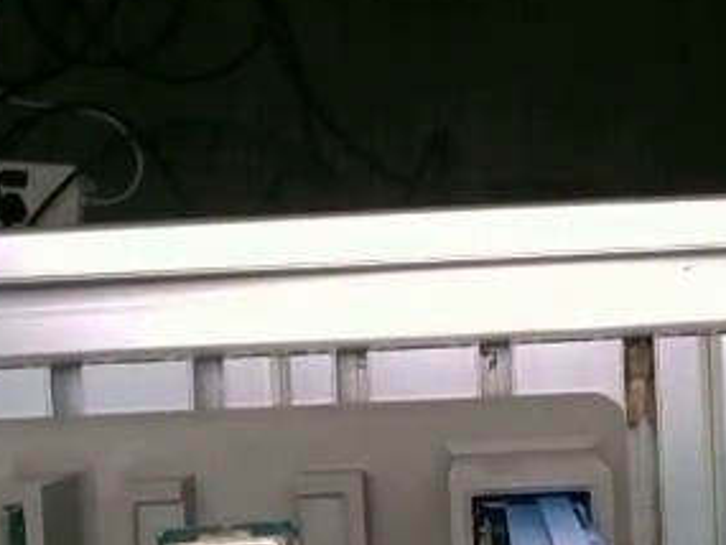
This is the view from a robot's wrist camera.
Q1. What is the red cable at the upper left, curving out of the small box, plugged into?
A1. The cable is white, not red; it meets a pale box.

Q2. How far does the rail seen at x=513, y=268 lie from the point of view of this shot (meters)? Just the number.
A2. 0.28

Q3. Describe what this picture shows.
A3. A grey moulded tray with recesses holding a blue item and a green-edged part sits in front of bright pale metal rails, with loose cables and a small pale box in the dark area behind.

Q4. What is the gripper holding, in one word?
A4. Nothing

